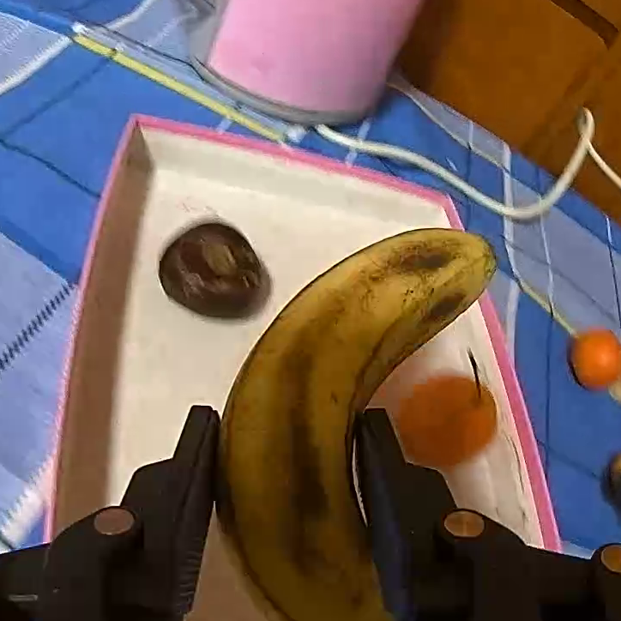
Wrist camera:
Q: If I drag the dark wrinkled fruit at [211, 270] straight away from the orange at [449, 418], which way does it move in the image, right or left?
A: left
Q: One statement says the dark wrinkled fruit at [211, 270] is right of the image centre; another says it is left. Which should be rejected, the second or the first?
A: the first
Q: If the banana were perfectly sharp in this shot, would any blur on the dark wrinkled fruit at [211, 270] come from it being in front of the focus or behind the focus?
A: behind the focus
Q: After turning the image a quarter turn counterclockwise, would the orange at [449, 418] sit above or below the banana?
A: above
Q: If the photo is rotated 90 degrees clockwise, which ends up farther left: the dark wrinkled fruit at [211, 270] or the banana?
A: the banana
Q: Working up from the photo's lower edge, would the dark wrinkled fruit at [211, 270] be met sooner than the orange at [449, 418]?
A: no
